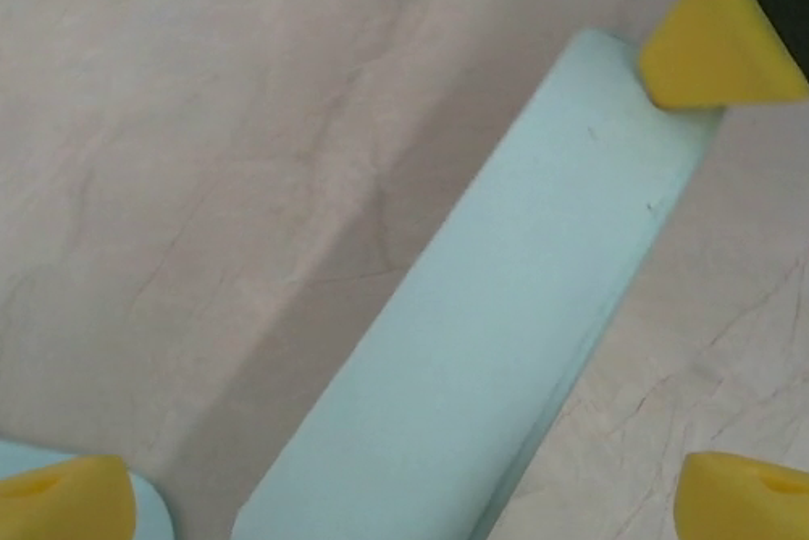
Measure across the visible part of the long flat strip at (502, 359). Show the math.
Actual size ≈ 4.1 cm
Opposite edges: (399, 287), (561, 401)
Size in the image = √((561 − 399)² + (401 − 287)²) = 198 px
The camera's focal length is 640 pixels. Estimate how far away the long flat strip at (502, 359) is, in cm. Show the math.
Depth = focal length × actual size / size in the image = 640 × 4.1 / 198 = 13.3 cm
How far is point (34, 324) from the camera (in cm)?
27.3
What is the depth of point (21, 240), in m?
0.29
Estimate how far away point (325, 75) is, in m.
0.31
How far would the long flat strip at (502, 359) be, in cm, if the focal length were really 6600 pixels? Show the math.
Depth = focal length × actual size / size in the image = 6600 × 4.1 / 198 = 136.7 cm
